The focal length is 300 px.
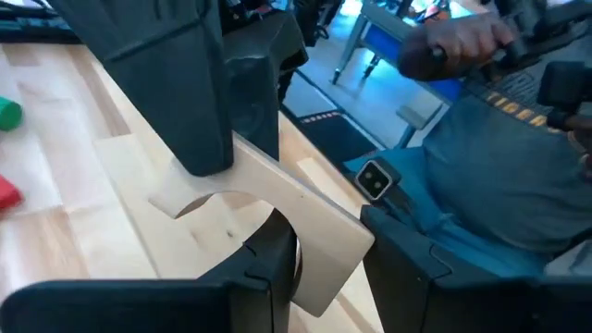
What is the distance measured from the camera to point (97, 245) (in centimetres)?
26.0

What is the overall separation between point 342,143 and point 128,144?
166.2cm

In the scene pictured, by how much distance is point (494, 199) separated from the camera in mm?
697

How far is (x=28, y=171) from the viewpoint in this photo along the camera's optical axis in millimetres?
286

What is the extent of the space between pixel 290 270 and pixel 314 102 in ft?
7.247

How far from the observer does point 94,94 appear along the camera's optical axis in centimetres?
39.0

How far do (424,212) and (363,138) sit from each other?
1.358 meters

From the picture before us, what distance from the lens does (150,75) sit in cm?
7.4

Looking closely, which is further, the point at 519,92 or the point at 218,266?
the point at 519,92

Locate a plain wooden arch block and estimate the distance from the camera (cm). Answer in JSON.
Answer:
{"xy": [326, 242], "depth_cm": 8.5}

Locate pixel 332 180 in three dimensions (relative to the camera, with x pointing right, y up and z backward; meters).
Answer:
(0.048, -0.016, -0.428)

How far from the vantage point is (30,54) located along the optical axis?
1.320ft

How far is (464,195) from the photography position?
2.465 feet

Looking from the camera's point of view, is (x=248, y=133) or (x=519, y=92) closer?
(x=248, y=133)

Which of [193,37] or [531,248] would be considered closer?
[193,37]

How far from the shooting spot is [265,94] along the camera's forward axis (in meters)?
0.121

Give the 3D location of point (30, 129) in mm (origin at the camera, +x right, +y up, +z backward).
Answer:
(-290, 44, -320)

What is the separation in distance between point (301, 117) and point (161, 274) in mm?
1810
